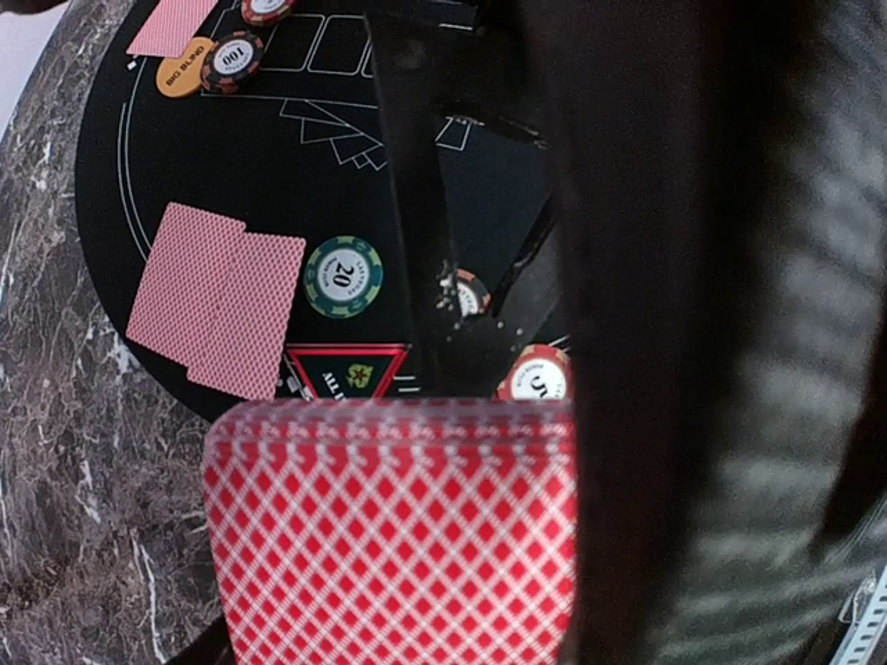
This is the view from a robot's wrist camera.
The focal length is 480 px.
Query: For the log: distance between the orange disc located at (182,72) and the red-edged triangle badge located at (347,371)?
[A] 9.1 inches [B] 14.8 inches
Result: A
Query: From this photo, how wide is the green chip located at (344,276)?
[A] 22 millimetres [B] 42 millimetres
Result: B
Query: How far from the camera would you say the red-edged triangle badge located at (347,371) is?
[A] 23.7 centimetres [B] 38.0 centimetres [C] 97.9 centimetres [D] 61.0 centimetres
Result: A
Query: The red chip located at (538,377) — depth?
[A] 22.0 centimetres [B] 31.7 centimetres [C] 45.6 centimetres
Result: A
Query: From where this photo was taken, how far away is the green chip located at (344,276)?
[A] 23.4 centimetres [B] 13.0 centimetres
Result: A
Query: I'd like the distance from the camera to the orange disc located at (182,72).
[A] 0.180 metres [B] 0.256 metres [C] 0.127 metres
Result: B
